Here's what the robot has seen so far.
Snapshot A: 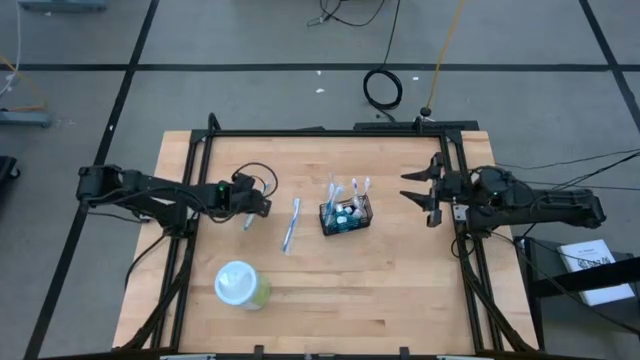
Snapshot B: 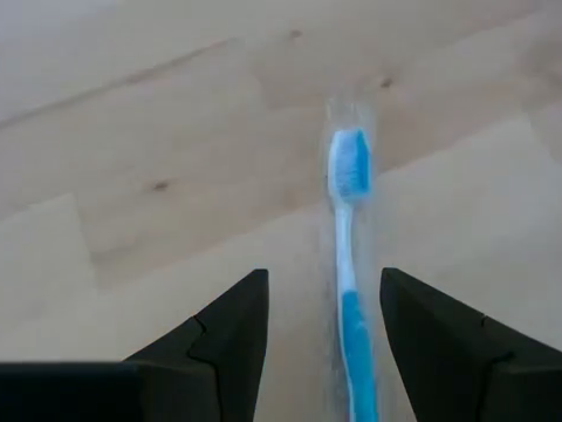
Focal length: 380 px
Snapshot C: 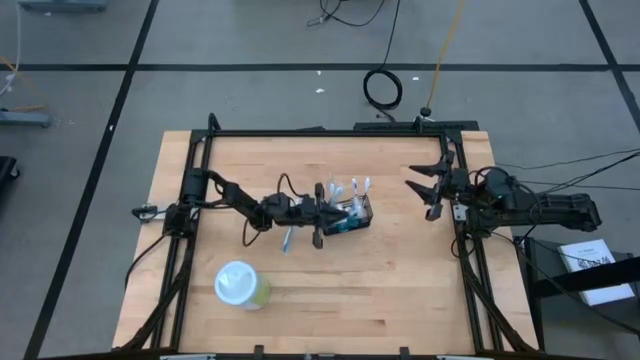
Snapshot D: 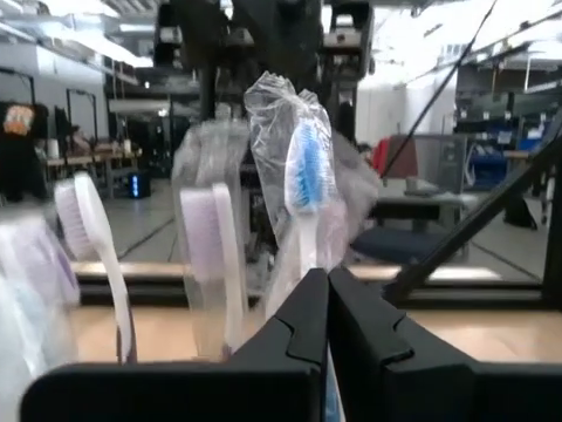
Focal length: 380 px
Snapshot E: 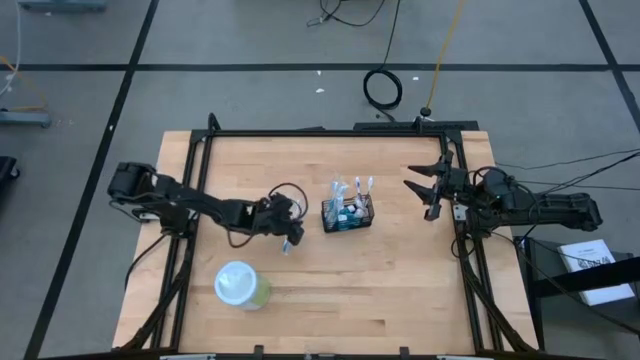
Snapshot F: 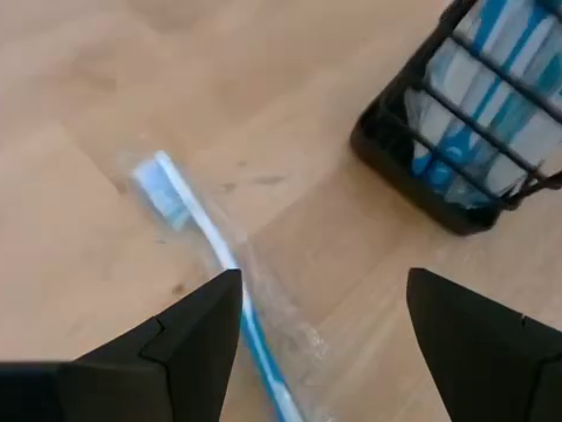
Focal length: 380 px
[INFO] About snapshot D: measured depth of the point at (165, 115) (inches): 206.1
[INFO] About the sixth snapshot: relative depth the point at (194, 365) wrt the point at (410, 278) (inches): -1.5
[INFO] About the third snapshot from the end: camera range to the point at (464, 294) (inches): 19.3
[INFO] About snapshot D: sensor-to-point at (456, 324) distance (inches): 17.6
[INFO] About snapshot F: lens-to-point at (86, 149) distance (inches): 6.6
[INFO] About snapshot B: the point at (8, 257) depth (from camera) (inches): 6.0
